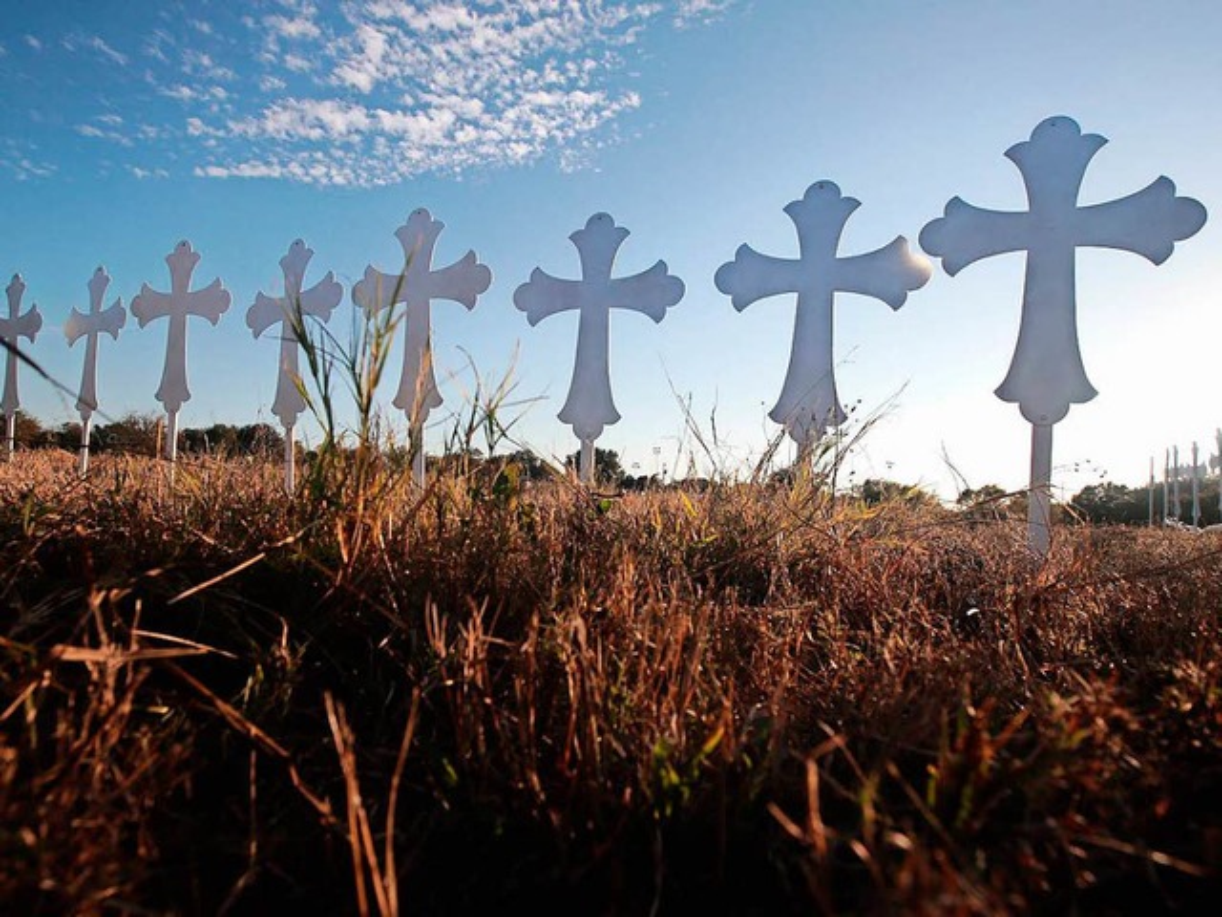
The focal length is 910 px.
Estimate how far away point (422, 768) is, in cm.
118.1
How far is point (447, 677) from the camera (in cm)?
126.0
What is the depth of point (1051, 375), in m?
2.639
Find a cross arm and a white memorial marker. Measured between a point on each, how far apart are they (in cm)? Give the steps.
Cross arm: at (1142, 220), depth ≈ 260.7 cm
White memorial marker: at (1054, 274), depth ≈ 265.8 cm
Difference in the image plane ≈ 26.7 cm
Depth difference = 265.8 - 260.7 = 5.1 cm
Straight-line distance = √(difference in the image plane² + depth difference²) = √(26.7² + 5.1²) = 27.2 cm
